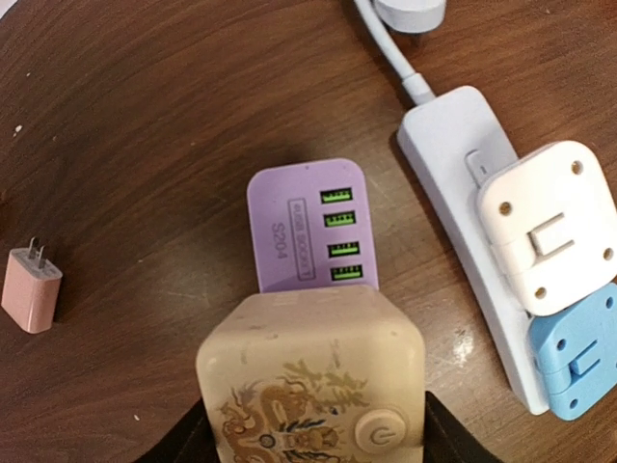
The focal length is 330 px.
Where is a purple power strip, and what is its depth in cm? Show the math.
Pixel: (311, 231)
Edge pixels: (253, 236), (370, 221)
Size in pixels = √((370 − 253)² + (236 − 221)²) = 118 px
Physical size ≈ 4.8 cm
Depth = focal length × physical size / size in pixels = 330 × 4.8 / 118 = 13.4 cm
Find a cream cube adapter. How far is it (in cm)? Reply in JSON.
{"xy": [311, 373], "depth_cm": 7.0}
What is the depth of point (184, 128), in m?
0.16
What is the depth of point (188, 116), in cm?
16.3
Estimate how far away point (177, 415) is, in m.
0.17
